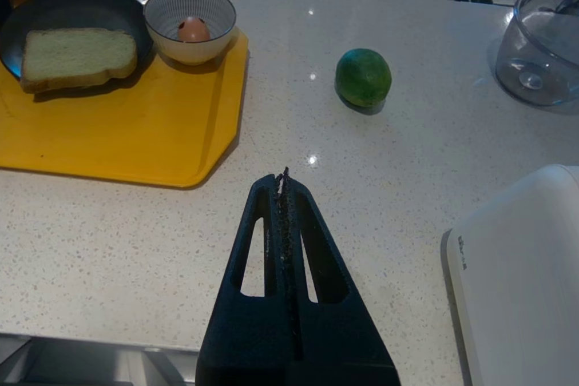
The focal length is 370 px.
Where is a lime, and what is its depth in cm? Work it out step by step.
Location: (363, 77)
Endpoints: (336, 68), (389, 89)
Span in the image = √((389 − 336)² + (89 − 68)²) = 57 px
Actual span ≈ 7.1 cm
Distance from the camera = focal length × actual span / span in the image = 370 × 7.1 / 57 = 46.1 cm
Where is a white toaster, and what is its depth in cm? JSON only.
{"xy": [532, 279], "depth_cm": 27.2}
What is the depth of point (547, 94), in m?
0.506
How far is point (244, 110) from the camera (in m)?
0.471
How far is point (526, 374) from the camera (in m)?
0.270
